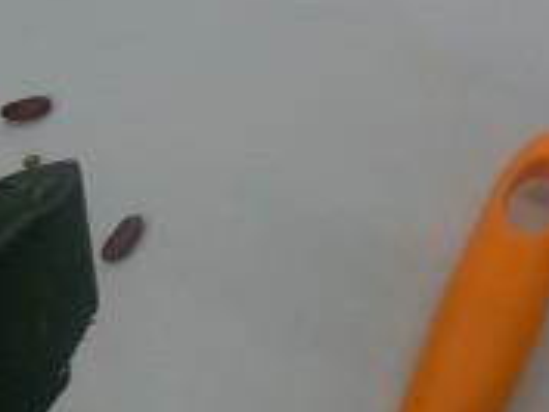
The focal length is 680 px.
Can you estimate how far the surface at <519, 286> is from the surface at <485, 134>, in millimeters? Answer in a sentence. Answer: The segment joining the surface at <485, 134> and the surface at <519, 286> has a length of 61 millimeters.
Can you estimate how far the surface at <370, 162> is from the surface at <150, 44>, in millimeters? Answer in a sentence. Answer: The segment joining the surface at <150, 44> and the surface at <370, 162> has a length of 100 millimeters.
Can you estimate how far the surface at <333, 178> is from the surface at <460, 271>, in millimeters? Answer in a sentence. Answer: The segment joining the surface at <460, 271> and the surface at <333, 178> has a length of 54 millimeters.
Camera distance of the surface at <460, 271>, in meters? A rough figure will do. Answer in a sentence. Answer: From the viewpoint of this photo, the surface at <460, 271> is 0.17 meters away.
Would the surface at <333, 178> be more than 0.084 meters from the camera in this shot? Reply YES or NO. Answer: YES
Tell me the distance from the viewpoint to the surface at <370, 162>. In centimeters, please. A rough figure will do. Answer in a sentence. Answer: The estimated depth of the surface at <370, 162> from the camera is 21 centimeters.
